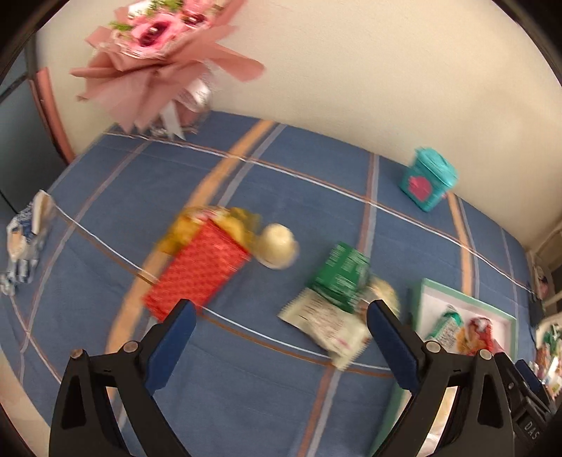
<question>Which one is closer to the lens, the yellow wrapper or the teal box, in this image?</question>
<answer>The yellow wrapper.</answer>
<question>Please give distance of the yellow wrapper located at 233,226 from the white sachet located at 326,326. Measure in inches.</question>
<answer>5.4 in.</answer>
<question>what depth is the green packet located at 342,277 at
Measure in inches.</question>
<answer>8.0 in.</answer>
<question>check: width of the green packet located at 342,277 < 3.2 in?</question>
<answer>Yes.</answer>
